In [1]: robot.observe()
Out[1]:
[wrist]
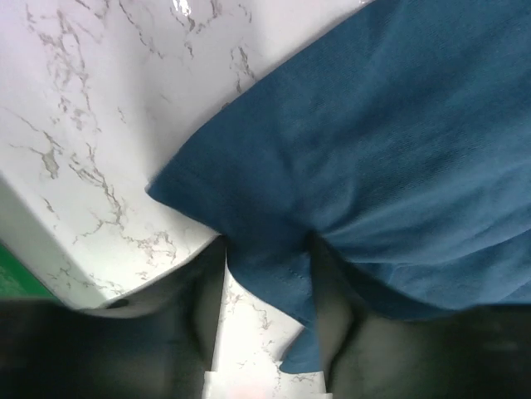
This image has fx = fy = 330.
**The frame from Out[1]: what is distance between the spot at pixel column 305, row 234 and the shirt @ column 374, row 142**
~2.0in.

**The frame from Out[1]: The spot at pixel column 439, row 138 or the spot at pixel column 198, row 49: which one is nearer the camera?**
The spot at pixel column 198, row 49.

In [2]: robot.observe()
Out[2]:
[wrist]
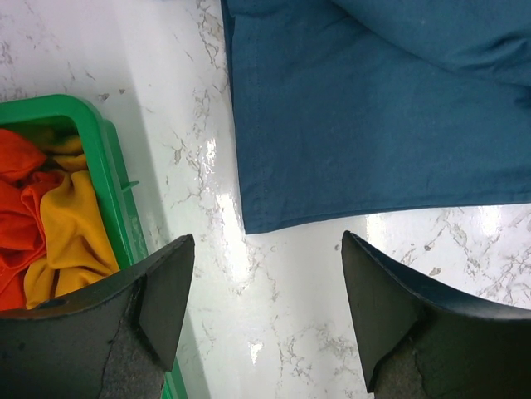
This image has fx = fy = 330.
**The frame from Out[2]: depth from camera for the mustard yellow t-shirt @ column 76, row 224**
~7.4in.

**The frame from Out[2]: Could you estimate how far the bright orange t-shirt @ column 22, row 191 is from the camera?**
~7.6in.

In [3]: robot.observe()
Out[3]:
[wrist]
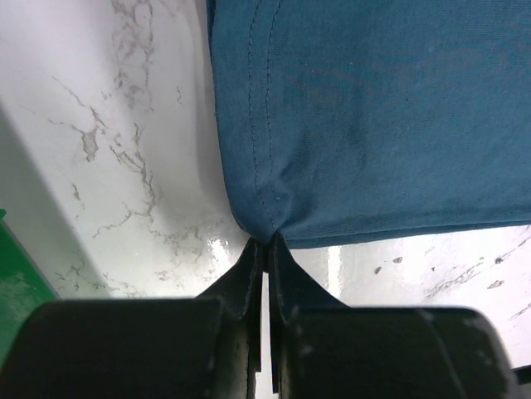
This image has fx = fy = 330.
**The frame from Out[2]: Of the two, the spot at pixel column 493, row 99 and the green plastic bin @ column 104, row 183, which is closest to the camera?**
The green plastic bin @ column 104, row 183.

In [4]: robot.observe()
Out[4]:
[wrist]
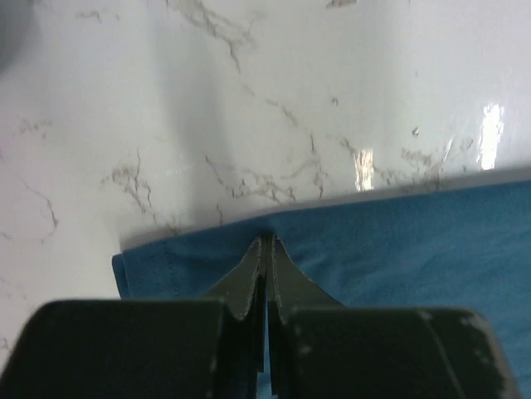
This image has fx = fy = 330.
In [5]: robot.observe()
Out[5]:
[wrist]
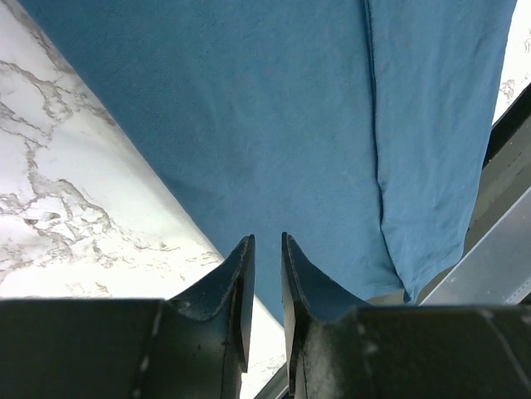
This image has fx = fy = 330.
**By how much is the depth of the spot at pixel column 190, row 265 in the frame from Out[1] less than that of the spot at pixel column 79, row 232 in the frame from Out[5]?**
2.0in.

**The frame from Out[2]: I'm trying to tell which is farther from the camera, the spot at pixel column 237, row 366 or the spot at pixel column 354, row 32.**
The spot at pixel column 237, row 366.

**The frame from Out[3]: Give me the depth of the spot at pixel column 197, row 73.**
~4.2in.

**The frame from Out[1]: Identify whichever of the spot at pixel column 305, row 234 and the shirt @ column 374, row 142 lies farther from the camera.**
The spot at pixel column 305, row 234.

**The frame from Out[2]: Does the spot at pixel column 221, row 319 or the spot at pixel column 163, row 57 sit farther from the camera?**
The spot at pixel column 221, row 319.

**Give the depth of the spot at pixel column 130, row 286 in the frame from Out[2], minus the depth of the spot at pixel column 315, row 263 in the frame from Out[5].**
-6.6in.

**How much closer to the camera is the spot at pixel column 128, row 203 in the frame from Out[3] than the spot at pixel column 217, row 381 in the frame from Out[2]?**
7.1in.

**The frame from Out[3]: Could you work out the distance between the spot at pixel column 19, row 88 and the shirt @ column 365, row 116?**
~4.6in.

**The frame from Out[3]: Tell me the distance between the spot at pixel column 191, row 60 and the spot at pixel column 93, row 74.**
~1.2in.

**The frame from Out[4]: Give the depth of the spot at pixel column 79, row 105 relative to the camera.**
~5.0in.

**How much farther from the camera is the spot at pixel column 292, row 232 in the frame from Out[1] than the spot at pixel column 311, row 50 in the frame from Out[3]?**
1.4in.

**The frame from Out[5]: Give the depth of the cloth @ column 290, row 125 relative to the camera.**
~6.7in.

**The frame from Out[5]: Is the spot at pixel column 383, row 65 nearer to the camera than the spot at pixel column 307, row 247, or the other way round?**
The spot at pixel column 383, row 65.

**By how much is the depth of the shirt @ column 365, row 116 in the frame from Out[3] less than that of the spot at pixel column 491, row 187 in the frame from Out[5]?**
8.0in.

